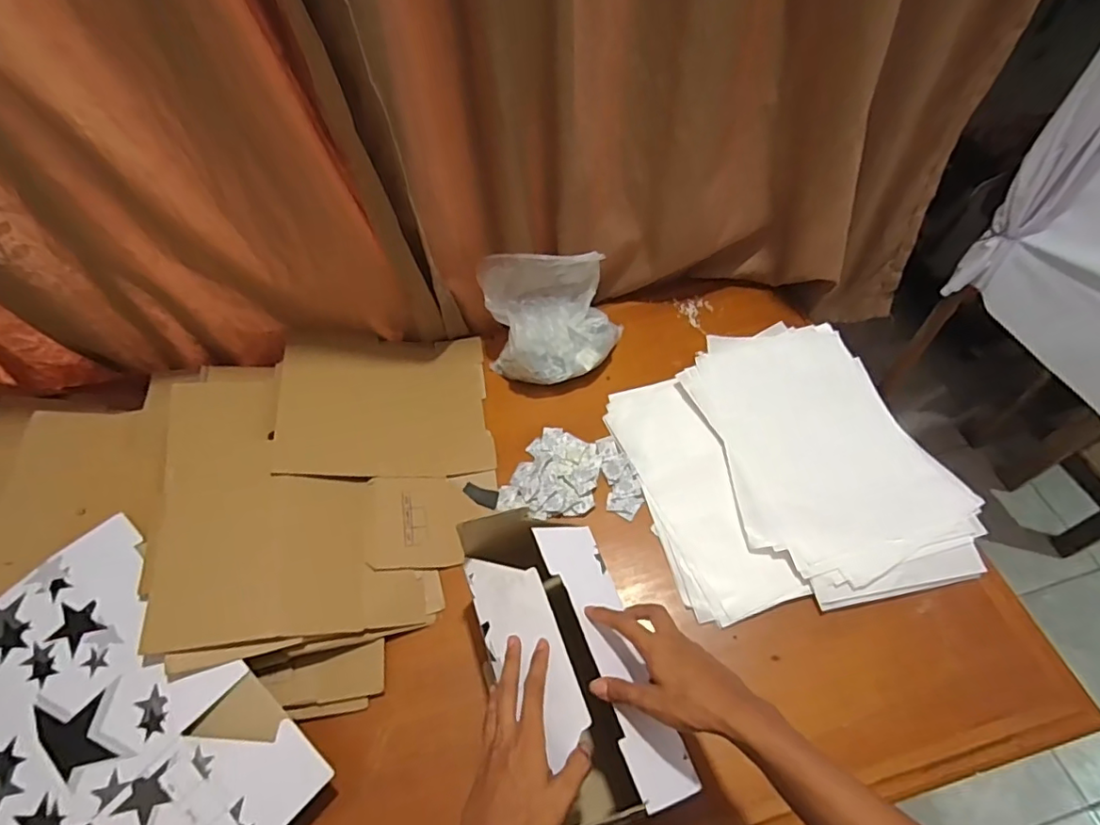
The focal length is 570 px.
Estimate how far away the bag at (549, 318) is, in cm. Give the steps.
Endpoints: (603, 255), (495, 372)
Real size ≈ 24.7 cm
Apparent size = √((603 - 495)² + (372 - 255)²) = 159 px
Depth = focal length × real size / apparent size = 570 × 24.7 / 159 = 88.5 cm
